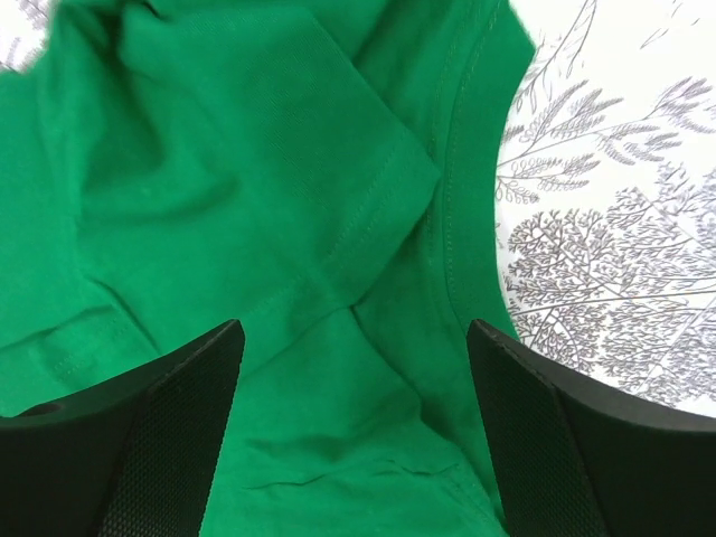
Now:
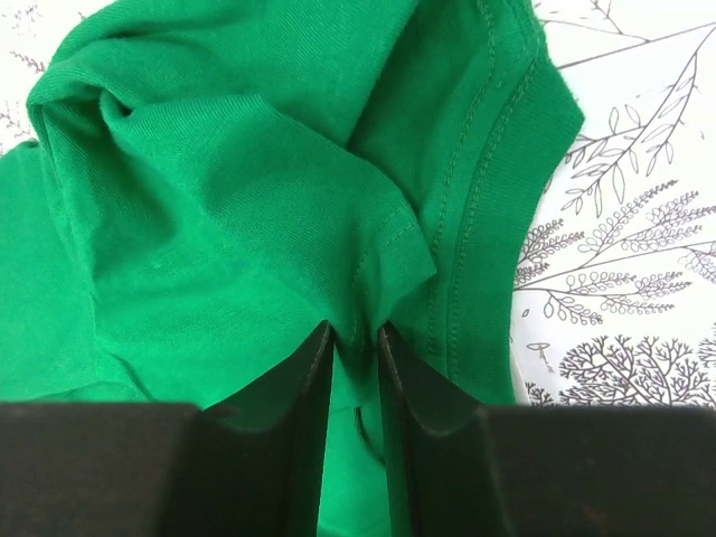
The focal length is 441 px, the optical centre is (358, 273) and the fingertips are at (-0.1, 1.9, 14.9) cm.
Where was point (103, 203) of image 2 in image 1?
[106, 114]
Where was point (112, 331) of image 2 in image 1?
[95, 257]
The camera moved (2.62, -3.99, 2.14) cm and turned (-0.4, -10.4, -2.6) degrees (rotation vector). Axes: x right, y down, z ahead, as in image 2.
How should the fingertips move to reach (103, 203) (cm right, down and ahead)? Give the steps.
Same point in image 1: (106, 114)
Lens distortion: small
With the camera's turn undone = (106, 114) rotated by (0.4, 10.4, 2.6) degrees = (209, 114)
Disparity in x = 209 - 103 = 106 px
Pixels from centre = 209 - 358 = -149 px
Depth = (focal length · move right - pixels from centre · move ahead) / disparity = (441 · 2.62 - (-149) · 2.14) / 106 = (1155.42 - (-318.86)) / 106 = 1474.28 / 106 = 13.9 cm
Right of the camera = (x - centre x) · depth / focal length = (103 - 358) · 13.9 / 441 = -8.0 cm
Down from the camera = (y - centre y) · depth / focal length = (203 - 273) · 13.9 / 441 = -2.2 cm
Offset = (right, down, depth) - fingertips = (-8.0, -2.2, 13.9) - (-0.1, 1.9, 14.9) = (-7.9, -4.1, -1.0) cm
Would closing now pinch that exact spot? no
